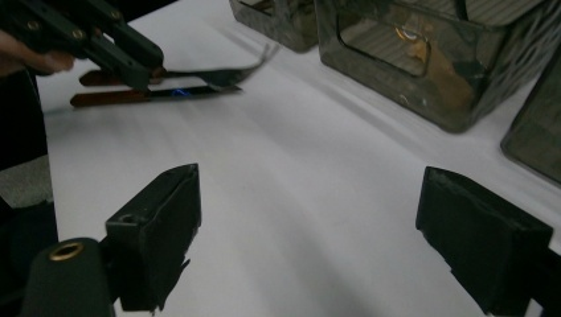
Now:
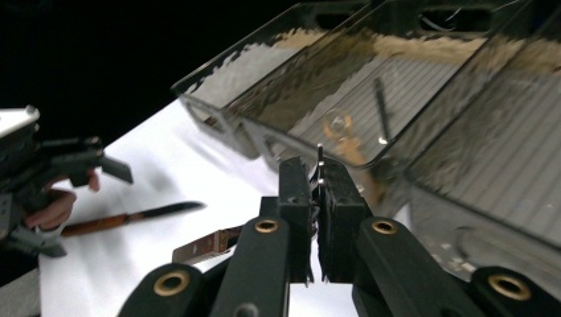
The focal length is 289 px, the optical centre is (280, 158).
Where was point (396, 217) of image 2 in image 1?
[477, 123]
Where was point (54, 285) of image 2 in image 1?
[67, 149]
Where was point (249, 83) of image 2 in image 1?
out of view
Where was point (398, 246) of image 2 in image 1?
on the gripper
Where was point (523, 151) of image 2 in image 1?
out of view
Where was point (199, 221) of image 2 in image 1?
[236, 105]
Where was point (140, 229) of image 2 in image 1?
[166, 107]
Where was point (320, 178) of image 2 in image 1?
on the gripper
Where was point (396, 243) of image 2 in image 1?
on the gripper
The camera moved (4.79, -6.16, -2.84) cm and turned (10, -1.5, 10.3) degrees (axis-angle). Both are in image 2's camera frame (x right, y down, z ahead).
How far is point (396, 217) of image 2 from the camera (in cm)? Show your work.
Match in image 1: (477, 123)
Lens distortion: small
Without the rotation = (477, 123) rotated by (-10, 1.5, -10.3) degrees = (480, 138)
Disparity in x = 480 - 396 = 84 px
Pixels from centre = 480 - 280 = 200 px
Depth = (focal length * move right - pixels from centre * move ahead) / disparity = (289 * 4.79 - 200 * (-2.84)) / 84 = (1384.31 - (-568)) / 84 = 1952.31 / 84 = 23.2 cm
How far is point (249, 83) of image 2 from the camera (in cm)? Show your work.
Match in image 1: out of view, so can't triangulate
Depth ≈ 47.8 cm
